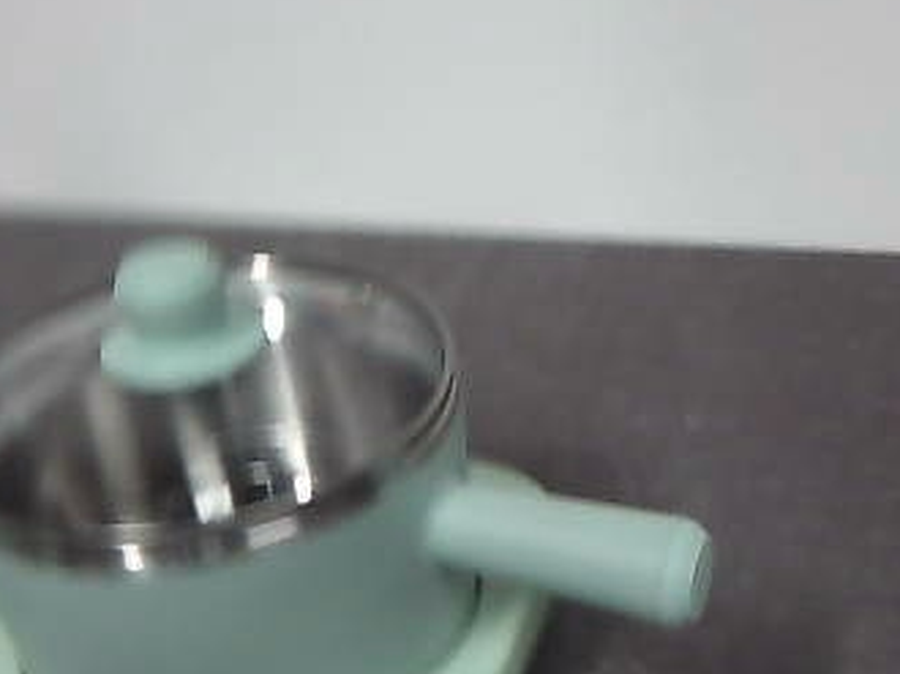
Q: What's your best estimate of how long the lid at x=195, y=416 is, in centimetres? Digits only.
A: 14.6
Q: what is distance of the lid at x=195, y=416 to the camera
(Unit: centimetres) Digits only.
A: 36.6
